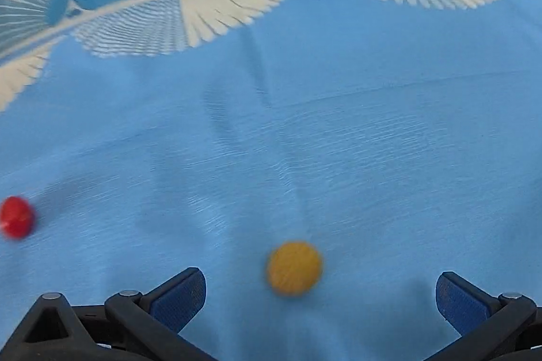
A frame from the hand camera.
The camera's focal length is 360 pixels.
gripper opening for the small round yellow-orange fruit seen at column 295, row 267 (millimetres) = 27
distance from camera to the small round yellow-orange fruit seen at column 295, row 267 (millimetres) = 159
depth at the red fruit seen at column 16, row 217 (millimetres) = 172
